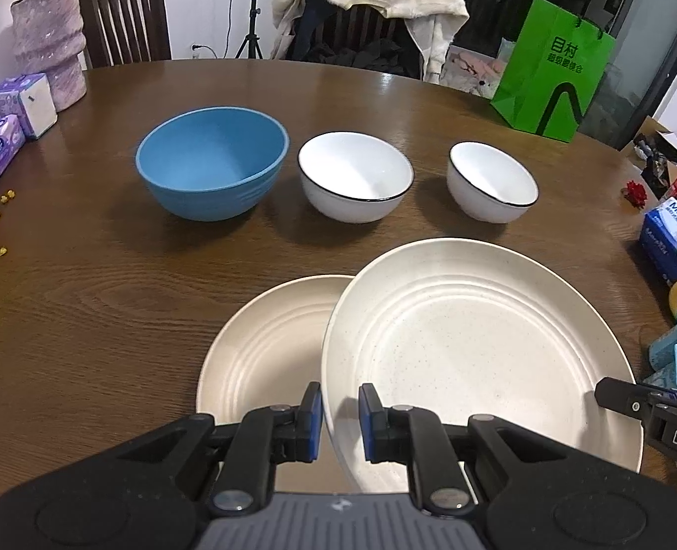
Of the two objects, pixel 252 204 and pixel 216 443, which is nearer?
pixel 216 443

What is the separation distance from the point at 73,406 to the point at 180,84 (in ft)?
1.800

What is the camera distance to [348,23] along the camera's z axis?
1150 millimetres

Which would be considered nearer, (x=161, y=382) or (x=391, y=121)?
(x=161, y=382)

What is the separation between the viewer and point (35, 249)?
30.7cm

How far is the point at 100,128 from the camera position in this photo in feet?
1.471

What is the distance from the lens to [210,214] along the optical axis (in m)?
0.320

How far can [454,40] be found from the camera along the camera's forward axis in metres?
3.082

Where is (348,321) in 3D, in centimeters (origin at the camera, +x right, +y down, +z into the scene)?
(0.5, 2.2, 17.3)

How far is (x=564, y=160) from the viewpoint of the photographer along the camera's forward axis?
0.595 meters

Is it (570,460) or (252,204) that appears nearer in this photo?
(570,460)

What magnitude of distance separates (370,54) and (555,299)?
1293 millimetres

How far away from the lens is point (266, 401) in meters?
0.252

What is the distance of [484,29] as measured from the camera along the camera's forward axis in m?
2.969

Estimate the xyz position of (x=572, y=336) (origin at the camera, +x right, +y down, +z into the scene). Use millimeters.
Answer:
(153, 38, 204)

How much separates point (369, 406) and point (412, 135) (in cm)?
49.0

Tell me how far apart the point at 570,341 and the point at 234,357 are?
0.759 ft

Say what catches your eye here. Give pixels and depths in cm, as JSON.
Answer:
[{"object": "large cream plate", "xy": [473, 346], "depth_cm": 19.7}, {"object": "tabletop", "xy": [96, 317], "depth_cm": 27.8}, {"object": "blue bowl", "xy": [213, 164], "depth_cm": 38.7}, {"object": "smaller white bowl", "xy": [492, 181], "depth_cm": 43.8}, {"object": "larger white bowl", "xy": [355, 175], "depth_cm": 40.2}, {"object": "smaller cream plate", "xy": [265, 352], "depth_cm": 26.9}]
